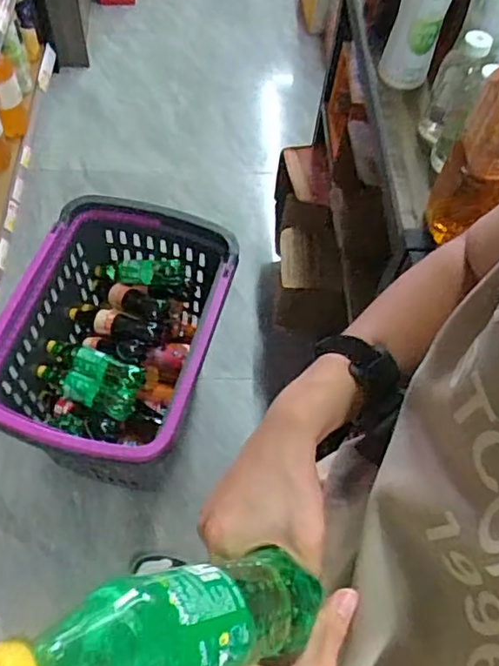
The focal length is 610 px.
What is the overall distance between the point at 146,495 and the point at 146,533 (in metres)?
0.09

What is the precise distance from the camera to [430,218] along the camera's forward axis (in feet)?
3.06

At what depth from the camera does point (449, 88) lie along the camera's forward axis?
0.98 metres

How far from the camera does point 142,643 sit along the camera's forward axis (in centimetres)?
28.2

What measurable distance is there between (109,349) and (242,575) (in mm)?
1124

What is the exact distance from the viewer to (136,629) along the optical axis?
11.19 inches

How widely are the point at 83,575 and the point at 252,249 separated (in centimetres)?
123.2

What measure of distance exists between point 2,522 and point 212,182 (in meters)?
1.30

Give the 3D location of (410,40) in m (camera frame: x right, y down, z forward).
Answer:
(0.277, -0.503, 1.042)

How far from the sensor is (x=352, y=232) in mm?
1246

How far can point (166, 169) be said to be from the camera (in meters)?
2.25

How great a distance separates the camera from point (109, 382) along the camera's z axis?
54.68 inches

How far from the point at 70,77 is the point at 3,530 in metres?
1.82

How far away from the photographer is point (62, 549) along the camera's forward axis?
1.40 meters

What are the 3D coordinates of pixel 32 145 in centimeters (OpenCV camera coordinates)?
(-77.0, -66.4, 209.0)

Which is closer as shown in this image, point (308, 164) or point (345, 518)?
point (345, 518)

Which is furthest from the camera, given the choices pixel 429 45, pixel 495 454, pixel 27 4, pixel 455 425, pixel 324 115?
pixel 27 4

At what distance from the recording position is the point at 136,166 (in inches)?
88.90

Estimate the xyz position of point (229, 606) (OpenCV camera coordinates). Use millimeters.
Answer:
(-11, 143, 323)

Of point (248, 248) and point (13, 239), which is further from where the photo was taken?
point (248, 248)

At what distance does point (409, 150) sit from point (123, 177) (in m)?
1.44

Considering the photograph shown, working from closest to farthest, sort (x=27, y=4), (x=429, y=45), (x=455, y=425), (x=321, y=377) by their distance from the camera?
(x=455, y=425) < (x=321, y=377) < (x=429, y=45) < (x=27, y=4)

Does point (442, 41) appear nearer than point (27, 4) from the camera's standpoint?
Yes
